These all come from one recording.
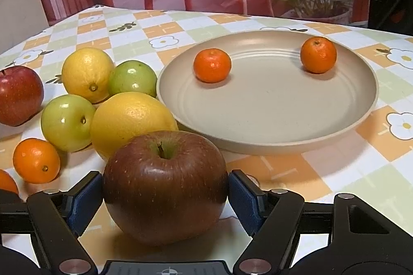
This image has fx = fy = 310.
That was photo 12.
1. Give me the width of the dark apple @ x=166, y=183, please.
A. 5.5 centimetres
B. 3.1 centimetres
A
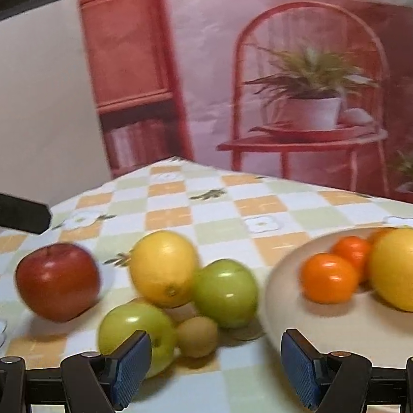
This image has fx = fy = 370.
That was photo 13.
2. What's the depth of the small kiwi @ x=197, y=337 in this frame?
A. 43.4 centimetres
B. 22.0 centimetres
B
